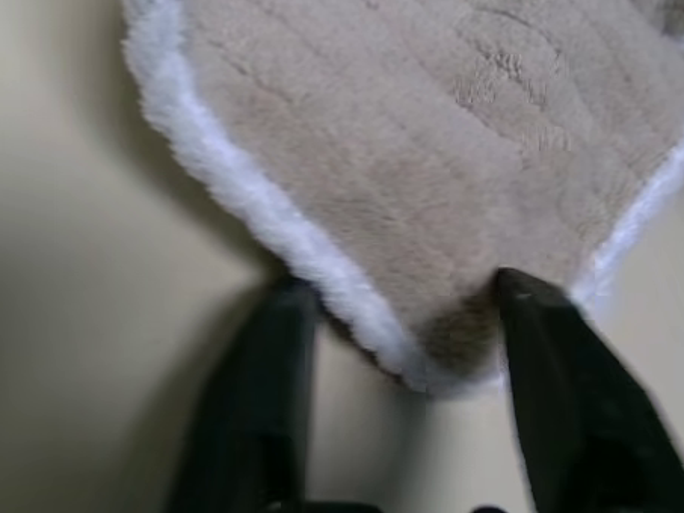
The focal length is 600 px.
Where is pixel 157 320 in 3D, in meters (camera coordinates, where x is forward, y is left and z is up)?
(0.102, 0.031, -0.011)

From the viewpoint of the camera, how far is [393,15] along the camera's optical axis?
0.406 ft

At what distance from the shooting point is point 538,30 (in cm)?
13.7

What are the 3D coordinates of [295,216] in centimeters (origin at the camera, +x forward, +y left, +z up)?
(10.9, 0.9, 0.7)

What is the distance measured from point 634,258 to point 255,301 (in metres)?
0.149

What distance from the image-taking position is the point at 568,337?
8.8 centimetres

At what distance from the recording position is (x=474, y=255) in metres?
0.125

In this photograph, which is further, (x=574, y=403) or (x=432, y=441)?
(x=432, y=441)

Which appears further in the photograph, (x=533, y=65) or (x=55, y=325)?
(x=533, y=65)

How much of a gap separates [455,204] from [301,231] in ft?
0.118

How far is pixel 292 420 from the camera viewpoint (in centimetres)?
7.7

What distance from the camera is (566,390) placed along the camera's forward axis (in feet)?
0.258

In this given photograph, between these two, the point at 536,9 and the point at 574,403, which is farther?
the point at 536,9

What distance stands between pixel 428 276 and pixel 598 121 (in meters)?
0.060

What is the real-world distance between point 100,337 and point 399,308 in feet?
0.180

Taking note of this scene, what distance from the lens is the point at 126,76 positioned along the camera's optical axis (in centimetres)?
11.3

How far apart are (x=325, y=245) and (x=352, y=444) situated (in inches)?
1.53

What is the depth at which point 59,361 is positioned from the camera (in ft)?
0.301

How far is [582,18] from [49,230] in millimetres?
127

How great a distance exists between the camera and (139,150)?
109 mm

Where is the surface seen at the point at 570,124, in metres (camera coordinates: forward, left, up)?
(0.137, -0.054, 0.031)
